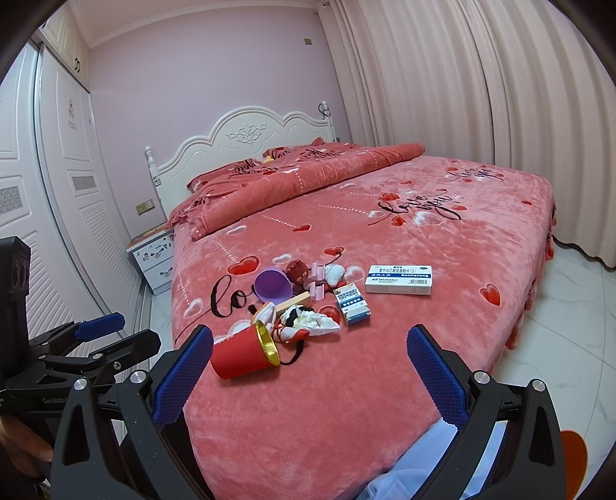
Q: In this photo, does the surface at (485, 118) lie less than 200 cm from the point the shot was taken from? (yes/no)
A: Yes.
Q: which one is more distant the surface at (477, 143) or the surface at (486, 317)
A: The surface at (477, 143).
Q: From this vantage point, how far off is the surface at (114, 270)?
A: 114.1 cm.
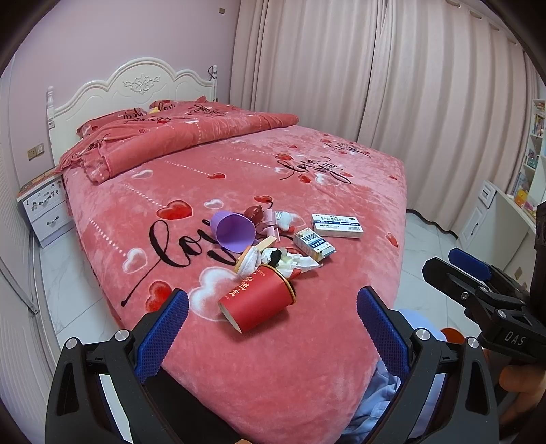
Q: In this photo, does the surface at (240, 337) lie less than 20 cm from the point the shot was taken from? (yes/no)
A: No.
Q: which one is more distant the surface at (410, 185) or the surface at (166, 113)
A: The surface at (410, 185).
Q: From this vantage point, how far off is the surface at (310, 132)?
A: 148.0 cm.
